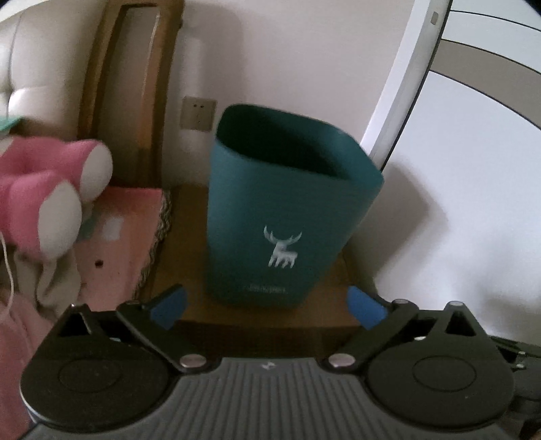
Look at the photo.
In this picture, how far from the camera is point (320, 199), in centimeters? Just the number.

26.4

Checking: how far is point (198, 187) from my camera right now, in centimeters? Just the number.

66.6

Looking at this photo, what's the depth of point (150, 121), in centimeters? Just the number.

43.4

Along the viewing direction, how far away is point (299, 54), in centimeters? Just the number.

47.1

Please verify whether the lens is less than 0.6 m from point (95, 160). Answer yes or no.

yes

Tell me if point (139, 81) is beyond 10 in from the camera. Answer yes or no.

yes

